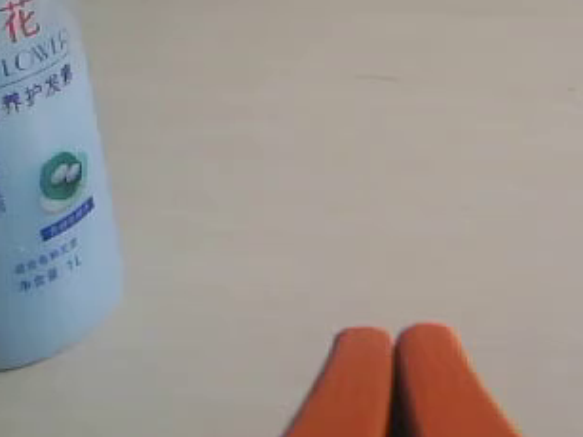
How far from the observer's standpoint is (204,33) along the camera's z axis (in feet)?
2.021

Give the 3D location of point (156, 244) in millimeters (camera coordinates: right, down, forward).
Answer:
(-62, 11, 443)

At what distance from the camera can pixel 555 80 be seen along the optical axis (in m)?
0.547

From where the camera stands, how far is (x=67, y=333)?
386mm

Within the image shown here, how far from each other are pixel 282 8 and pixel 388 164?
8.12 inches

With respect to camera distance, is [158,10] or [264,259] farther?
[158,10]

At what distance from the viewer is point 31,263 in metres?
0.357

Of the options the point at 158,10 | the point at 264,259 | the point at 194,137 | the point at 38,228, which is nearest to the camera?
the point at 38,228

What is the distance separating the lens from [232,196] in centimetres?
46.9

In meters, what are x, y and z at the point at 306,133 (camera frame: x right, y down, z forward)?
(0.008, -0.046, 0.512)

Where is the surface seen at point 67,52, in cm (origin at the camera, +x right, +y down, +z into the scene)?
(-7.8, -5.8, 33.4)

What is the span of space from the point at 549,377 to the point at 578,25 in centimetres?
32.2

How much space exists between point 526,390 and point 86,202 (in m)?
0.183

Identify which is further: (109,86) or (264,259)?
(109,86)

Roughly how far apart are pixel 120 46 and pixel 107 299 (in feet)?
0.826

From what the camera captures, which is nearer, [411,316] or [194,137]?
[411,316]

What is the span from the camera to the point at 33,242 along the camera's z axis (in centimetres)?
35.3

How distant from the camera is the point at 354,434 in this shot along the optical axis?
0.091 metres

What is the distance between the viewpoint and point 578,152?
1.593ft

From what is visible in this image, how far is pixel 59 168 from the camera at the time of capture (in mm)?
347

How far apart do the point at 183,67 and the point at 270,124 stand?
8.8cm

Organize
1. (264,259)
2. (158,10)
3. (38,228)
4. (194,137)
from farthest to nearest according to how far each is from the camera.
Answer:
(158,10)
(194,137)
(264,259)
(38,228)

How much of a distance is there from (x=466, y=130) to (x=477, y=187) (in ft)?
0.176
